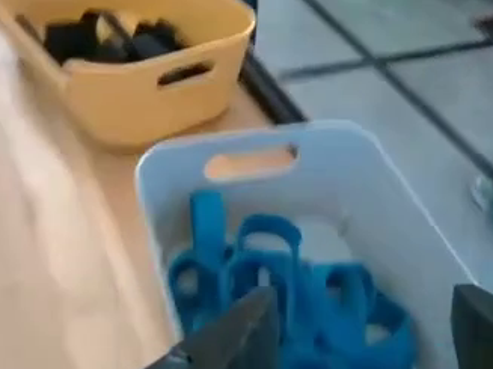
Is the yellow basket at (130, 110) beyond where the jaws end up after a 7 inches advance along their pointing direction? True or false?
True
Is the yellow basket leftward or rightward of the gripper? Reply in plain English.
The yellow basket? left.
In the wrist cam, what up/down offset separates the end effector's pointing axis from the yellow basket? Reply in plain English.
0.7 inches up.
